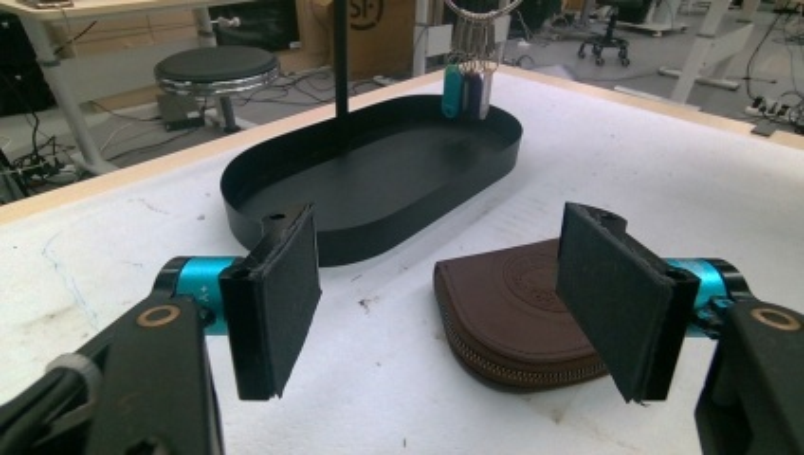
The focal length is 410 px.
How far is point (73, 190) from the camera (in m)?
0.355
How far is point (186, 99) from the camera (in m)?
2.073
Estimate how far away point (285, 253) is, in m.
0.083
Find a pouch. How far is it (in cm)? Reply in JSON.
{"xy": [516, 313], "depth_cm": 21.0}
